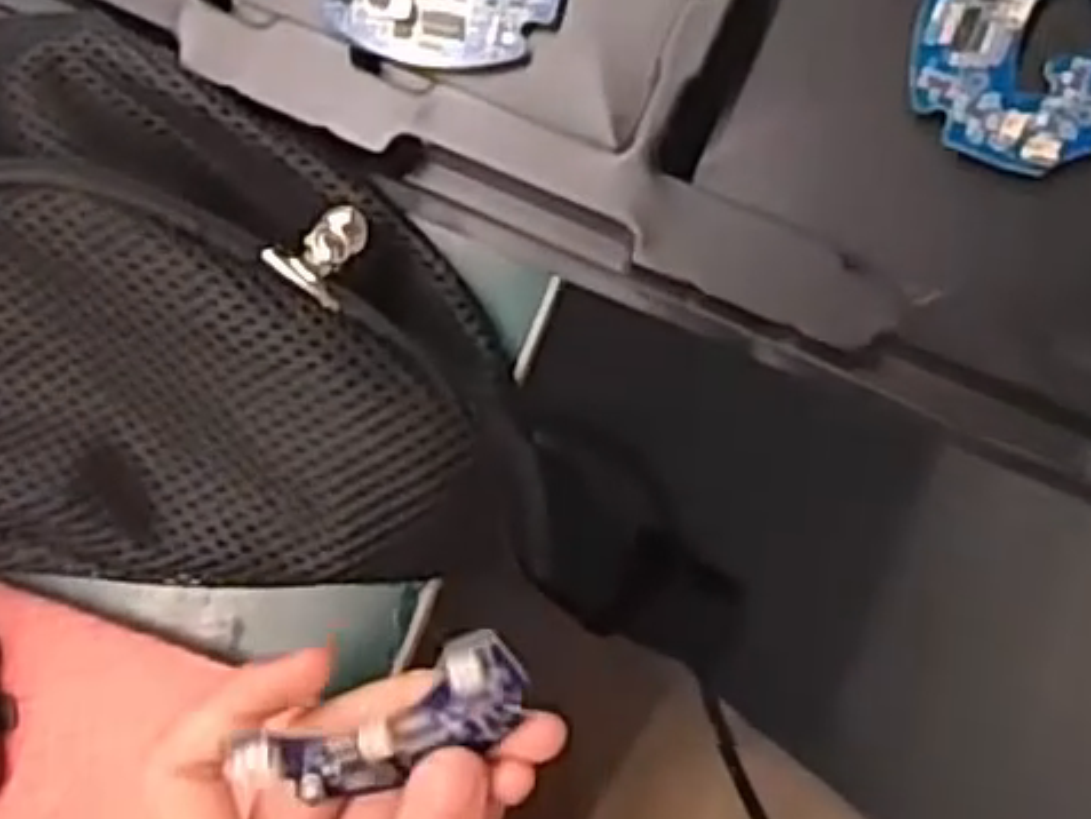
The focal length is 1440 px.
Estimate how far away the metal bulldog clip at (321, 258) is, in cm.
32.7
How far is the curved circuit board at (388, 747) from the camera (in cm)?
29.7
